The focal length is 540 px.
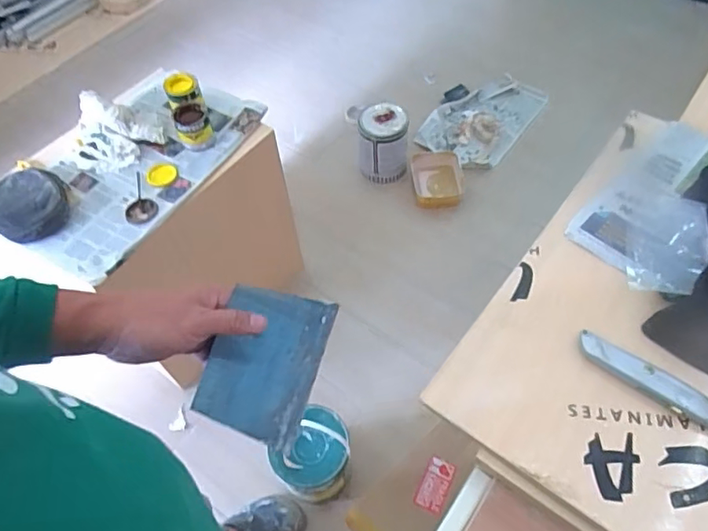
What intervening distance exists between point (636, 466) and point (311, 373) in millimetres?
316

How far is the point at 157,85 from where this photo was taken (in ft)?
4.14

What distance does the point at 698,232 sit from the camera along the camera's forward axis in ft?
1.90

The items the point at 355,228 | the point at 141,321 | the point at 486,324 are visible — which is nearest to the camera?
the point at 141,321

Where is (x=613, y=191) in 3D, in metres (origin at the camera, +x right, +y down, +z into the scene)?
(0.325, -0.093, 0.661)

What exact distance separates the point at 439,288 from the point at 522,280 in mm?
944

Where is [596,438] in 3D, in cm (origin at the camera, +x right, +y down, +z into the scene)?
(23.4, 16.7, 51.0)

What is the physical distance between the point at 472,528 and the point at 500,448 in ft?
0.26

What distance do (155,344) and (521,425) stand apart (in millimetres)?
347

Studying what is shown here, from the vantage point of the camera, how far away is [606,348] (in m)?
0.54

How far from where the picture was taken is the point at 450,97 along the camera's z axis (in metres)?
1.96

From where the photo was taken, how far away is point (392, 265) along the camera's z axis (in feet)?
5.40

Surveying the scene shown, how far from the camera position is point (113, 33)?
2533 millimetres

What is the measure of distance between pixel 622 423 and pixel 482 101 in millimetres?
1618

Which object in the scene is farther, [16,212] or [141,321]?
[16,212]

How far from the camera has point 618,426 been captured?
0.52 metres

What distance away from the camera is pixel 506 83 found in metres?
1.98

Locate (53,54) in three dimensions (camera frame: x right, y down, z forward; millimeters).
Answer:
(-1243, -877, 2302)

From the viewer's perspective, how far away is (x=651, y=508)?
472 mm

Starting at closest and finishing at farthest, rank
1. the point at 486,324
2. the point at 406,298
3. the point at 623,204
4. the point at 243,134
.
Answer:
1. the point at 486,324
2. the point at 623,204
3. the point at 243,134
4. the point at 406,298

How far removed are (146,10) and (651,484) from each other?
2719 millimetres

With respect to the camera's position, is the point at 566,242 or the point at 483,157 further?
the point at 483,157

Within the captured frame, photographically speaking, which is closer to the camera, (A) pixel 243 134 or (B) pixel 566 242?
(B) pixel 566 242
